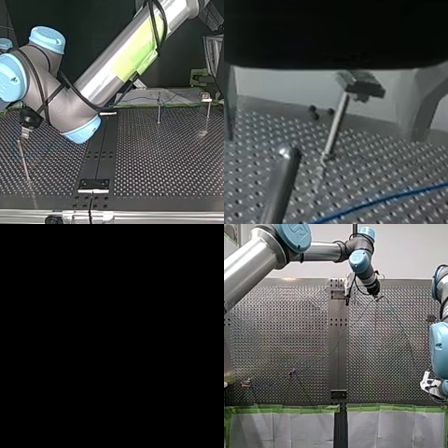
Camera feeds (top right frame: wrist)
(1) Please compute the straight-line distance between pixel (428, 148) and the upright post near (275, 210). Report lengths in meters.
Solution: 0.505
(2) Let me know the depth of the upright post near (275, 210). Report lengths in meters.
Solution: 0.220
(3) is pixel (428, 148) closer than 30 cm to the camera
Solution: Nope.
